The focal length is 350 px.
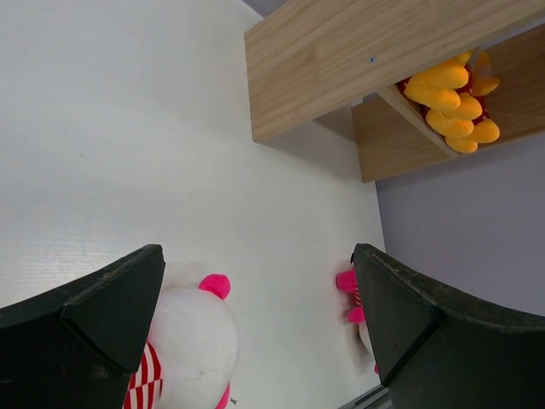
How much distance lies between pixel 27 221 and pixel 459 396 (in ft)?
1.081

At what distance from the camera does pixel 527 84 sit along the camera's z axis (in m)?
0.641

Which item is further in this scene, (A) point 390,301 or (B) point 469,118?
(B) point 469,118

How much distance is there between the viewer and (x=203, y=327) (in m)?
0.312

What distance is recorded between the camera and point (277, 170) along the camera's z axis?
582 millimetres

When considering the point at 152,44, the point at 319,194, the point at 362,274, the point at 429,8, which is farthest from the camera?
the point at 319,194

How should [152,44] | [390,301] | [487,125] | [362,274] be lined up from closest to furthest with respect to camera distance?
[390,301] < [362,274] < [152,44] < [487,125]

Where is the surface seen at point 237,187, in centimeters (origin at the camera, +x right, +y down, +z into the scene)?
(-5.0, -2.4, 49.9)

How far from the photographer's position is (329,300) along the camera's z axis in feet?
2.018

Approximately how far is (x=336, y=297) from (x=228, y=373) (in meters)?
0.354

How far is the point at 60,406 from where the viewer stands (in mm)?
77

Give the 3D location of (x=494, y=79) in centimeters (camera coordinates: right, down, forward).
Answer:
(36.1, -20.3, 56.4)

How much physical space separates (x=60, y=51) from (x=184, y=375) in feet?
1.086

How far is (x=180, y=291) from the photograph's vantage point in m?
0.332

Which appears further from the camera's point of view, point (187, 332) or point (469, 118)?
point (469, 118)

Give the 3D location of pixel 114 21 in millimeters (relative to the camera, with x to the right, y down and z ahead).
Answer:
(-182, -210, 400)

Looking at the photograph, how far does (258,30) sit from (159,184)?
33.4cm

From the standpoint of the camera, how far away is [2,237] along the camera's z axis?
27.2 cm

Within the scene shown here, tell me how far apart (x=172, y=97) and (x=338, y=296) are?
0.443 meters

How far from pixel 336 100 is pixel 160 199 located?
0.842 feet

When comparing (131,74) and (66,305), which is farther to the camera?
(131,74)

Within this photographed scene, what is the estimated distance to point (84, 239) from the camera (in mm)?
321

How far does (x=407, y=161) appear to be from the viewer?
0.779 metres
